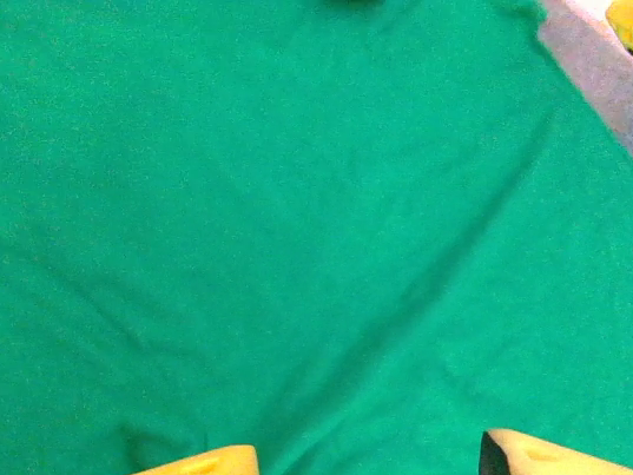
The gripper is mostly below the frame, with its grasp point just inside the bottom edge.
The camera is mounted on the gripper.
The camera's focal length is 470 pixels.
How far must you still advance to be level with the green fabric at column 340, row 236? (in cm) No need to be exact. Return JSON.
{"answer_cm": 18}
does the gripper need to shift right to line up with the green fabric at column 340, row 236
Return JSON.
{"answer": false}
